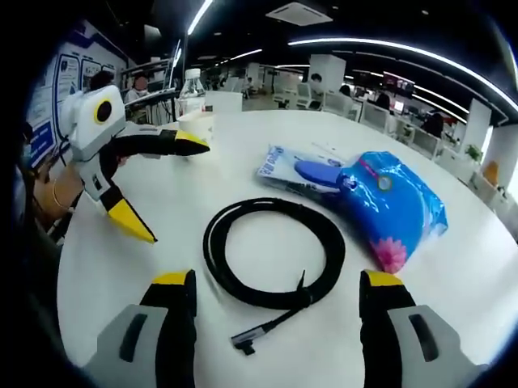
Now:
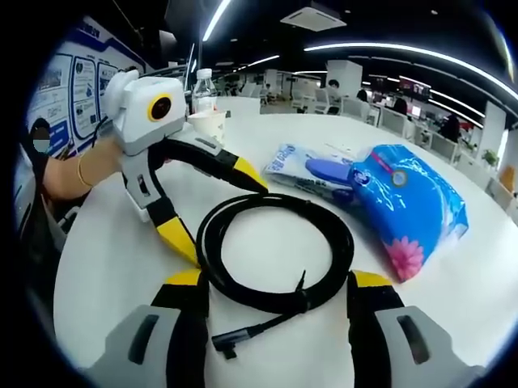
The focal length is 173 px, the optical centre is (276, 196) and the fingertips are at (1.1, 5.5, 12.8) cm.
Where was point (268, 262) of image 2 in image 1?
[269, 263]
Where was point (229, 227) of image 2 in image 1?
[228, 233]
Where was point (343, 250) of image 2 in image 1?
[336, 249]
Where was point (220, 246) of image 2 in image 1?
[224, 251]
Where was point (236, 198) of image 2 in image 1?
[232, 205]
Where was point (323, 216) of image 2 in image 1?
[316, 219]
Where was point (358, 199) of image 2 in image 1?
[346, 201]
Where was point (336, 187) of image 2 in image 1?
[325, 191]
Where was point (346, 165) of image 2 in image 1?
[333, 166]
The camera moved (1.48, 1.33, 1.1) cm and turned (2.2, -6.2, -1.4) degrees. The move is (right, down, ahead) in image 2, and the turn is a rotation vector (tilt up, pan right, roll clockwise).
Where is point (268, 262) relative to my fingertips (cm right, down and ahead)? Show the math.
Same point in image 1: (269, 263)
Lens distortion: small
Without the rotation = (269, 263) rotated by (-2.2, 6.2, 1.4) degrees = (286, 271)
Shift in x = 286 - 268 = 18 px
Pixels from centre = 286 - 276 = 10 px
Depth = (focal length · move right - pixels from centre · move ahead) / shift = (173 · 1.48 - 10 · 1.1) / 18 = (256.04 - 11) / 18 = 245.04 / 18 = 13.6 cm
Right of the camera ≈ -0.7 cm
Down from the camera ≈ 5.4 cm
Offset = (right, down, depth) - fingertips = (-0.7, 5.4, 13.6) - (1.1, 5.5, 12.8) = (-1.8, -0.1, 0.8) cm
If I closed now, would that point be between the fingertips? maybe
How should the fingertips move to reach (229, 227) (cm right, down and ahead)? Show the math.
Same point in image 1: (228, 233)
Lens distortion: small
Without the rotation = (228, 233) rotated by (-2.2, 6.2, 1.4) degrees = (246, 238)
Shift in x = 246 - 229 = 17 px
Pixels from centre = 246 - 276 = -30 px
Depth = (focal length · move right - pixels from centre · move ahead) / shift = (173 · 1.48 - (-30) · 1.1) / 17 = (256.04 - (-33)) / 17 = 289.04 / 17 = 17.0 cm
Right of the camera ≈ -4.8 cm
Down from the camera ≈ 3.1 cm
Offset = (right, down, depth) - fingertips = (-4.8, 3.1, 17.0) - (1.1, 5.5, 12.8) = (-5.9, -2.4, 4.2) cm
If I closed now, would that point be between the fingertips? no
